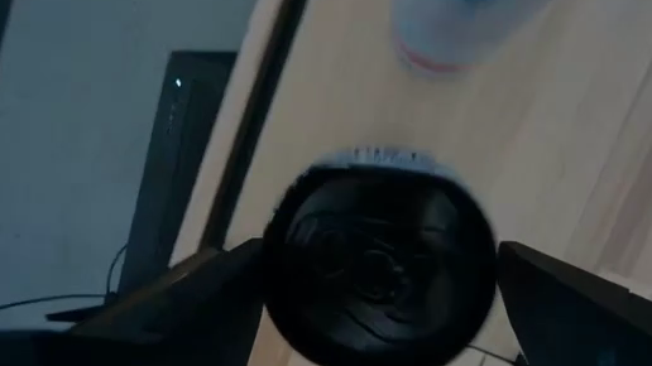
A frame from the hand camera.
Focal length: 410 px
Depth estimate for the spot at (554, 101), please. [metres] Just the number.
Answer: 0.228
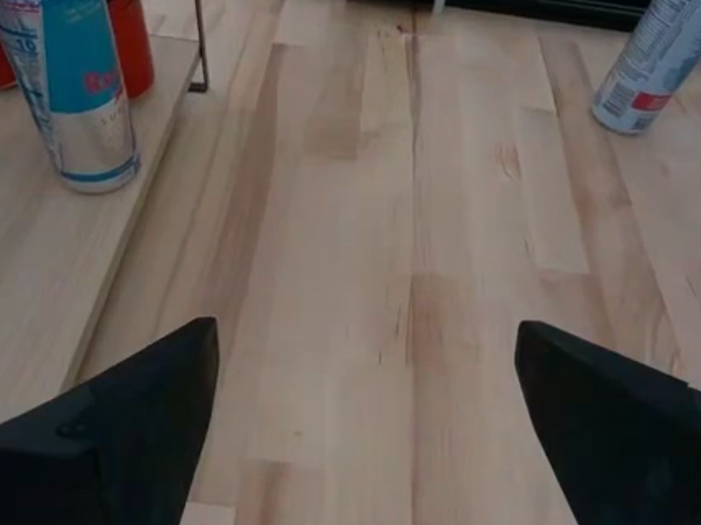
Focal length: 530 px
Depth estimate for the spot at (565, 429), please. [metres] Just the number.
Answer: 0.093
